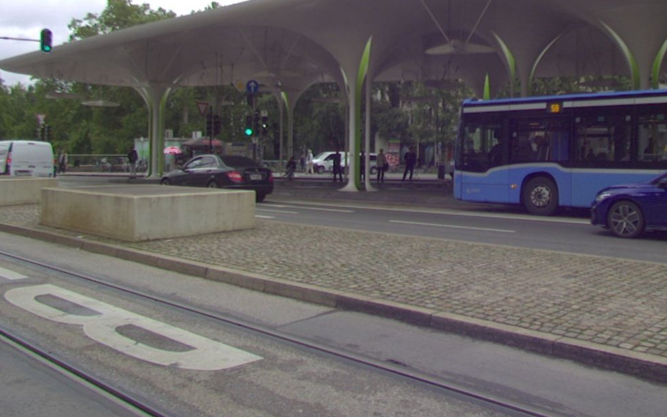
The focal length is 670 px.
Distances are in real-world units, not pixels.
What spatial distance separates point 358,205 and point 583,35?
68.8 feet

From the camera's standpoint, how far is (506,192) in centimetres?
1625

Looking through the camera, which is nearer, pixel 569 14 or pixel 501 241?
pixel 501 241

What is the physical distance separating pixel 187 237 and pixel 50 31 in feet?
70.0

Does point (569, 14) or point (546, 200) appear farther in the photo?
point (569, 14)

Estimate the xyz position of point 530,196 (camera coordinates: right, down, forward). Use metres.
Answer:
(4.76, -0.25, 15.76)

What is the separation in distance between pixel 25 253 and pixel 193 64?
28318 millimetres

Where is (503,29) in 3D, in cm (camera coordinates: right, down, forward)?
(620, -632, 2351)

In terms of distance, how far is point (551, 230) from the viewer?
39.9 feet

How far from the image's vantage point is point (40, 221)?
1298cm

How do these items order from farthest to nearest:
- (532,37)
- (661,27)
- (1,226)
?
(532,37)
(661,27)
(1,226)

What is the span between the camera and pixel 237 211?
11.2 metres

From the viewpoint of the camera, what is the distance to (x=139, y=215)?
33.4ft

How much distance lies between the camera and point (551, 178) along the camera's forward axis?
1550cm

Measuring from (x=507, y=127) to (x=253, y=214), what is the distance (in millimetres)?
7665

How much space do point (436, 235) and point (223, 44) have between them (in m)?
27.0

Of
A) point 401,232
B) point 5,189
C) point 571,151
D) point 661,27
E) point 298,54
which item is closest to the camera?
point 401,232

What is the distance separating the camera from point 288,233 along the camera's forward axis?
35.0ft

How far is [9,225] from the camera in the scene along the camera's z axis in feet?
42.6

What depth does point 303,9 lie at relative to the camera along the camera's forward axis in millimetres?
22255

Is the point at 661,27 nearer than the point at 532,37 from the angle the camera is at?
Yes

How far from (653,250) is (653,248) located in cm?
13

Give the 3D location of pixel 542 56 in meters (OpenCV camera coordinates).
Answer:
(8.00, -5.63, 24.50)
